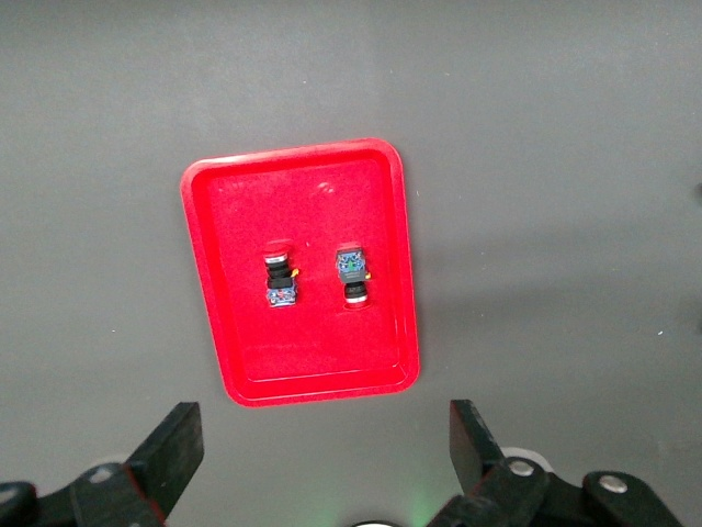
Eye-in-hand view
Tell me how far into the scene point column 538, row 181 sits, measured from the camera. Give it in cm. Roughly 52.6cm.
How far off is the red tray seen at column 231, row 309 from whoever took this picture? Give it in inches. The camera is 22.3in from the red tray seen at column 231, row 309.
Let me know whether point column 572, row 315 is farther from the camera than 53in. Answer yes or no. no
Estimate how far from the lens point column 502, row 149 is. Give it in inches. That's 20.3in.
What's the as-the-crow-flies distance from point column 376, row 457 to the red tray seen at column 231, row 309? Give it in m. It's about 0.307m.
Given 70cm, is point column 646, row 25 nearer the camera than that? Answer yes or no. yes
